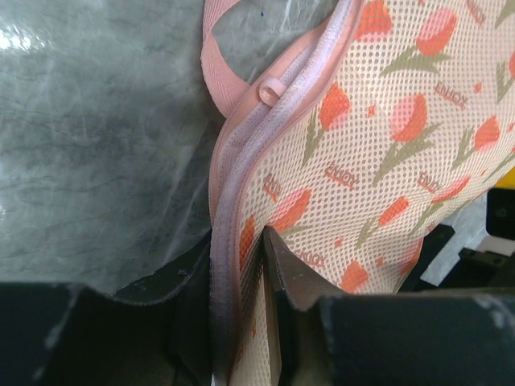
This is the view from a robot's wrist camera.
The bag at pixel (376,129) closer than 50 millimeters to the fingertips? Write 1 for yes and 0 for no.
0

